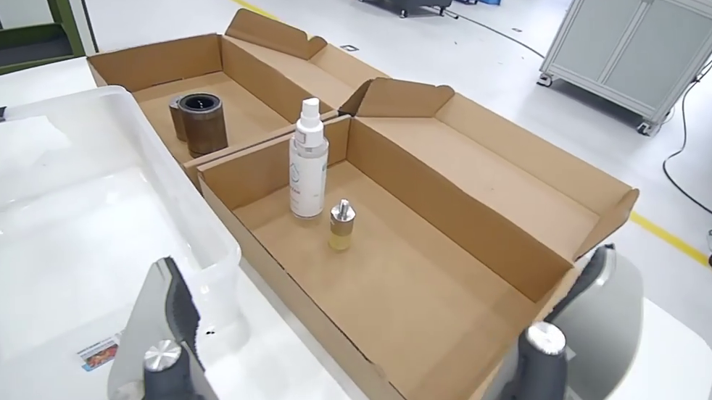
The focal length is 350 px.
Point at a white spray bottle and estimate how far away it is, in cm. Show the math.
Pixel: (307, 164)
Opposite edges: (289, 157), (327, 157)
Apparent size = 327 - 289 = 38 px
Physical size ≈ 3.8 cm
Depth = focal length · physical size / apparent size = 350 · 3.8 / 38 = 35.0 cm
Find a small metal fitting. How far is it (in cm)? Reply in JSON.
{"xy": [341, 225], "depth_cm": 35.9}
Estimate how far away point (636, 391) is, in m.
0.321
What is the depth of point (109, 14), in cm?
226.9
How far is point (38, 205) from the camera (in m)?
0.369
